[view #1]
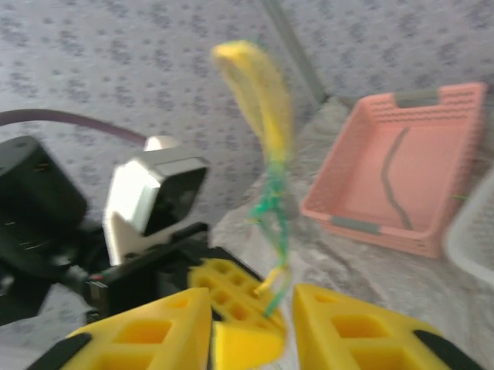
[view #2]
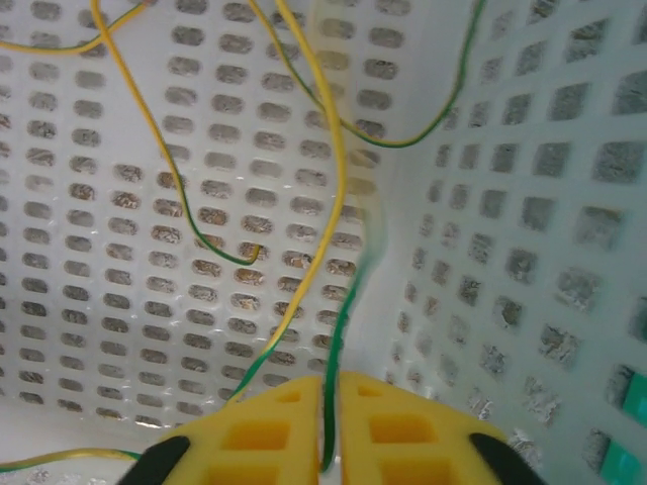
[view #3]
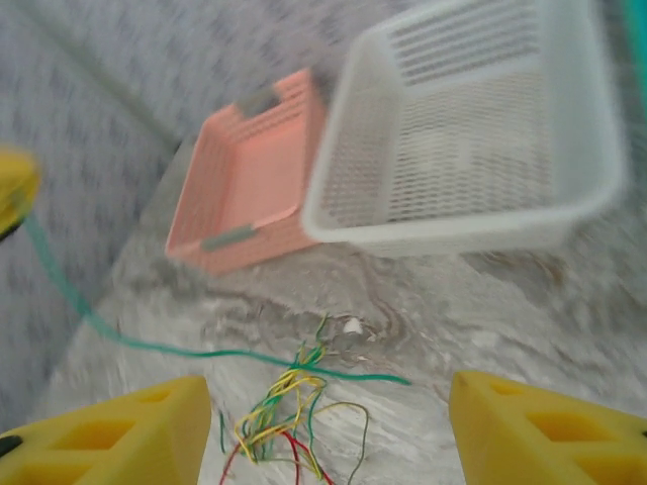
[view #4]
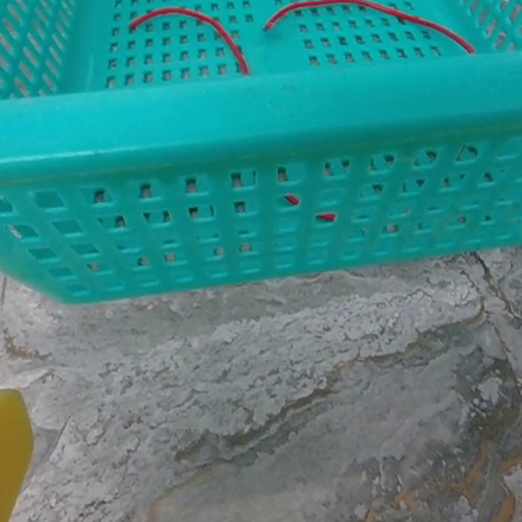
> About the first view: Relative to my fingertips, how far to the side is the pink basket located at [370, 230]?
right 6.8 inches
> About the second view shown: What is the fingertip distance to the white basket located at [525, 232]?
around 2.2 inches
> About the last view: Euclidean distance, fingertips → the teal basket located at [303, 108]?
around 2.0 inches
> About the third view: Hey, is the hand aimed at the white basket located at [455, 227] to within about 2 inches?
nope
